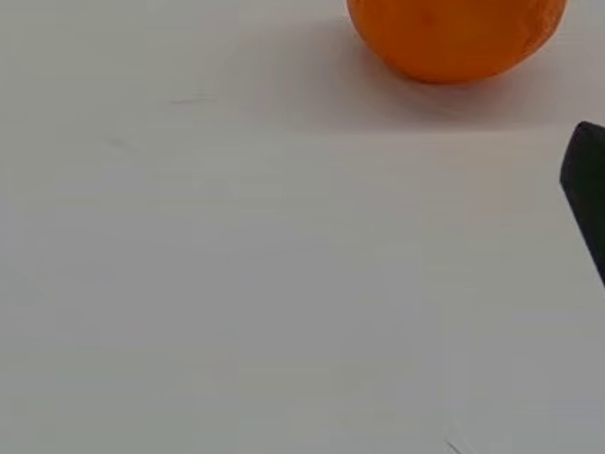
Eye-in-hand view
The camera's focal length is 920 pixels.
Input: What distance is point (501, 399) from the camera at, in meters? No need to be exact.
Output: 0.25
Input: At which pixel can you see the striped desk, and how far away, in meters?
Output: Not in this picture
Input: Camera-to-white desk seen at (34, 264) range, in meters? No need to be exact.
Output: 0.27
